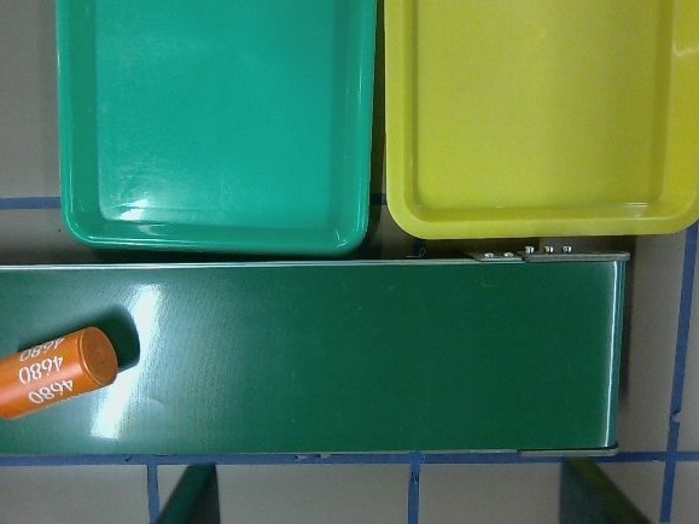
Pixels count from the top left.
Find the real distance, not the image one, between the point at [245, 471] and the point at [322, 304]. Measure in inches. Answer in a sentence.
I get 8.0 inches.

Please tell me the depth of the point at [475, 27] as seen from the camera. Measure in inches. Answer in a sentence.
The point at [475, 27] sits about 18.3 inches away.

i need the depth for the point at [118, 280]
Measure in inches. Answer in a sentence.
The point at [118, 280] sits about 16.7 inches away.

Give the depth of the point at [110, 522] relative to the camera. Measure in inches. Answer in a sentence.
Its depth is about 20.8 inches.

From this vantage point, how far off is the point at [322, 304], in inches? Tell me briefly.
16.8 inches from the camera.

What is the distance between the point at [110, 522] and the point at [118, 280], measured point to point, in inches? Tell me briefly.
Somewhere around 10.2 inches.

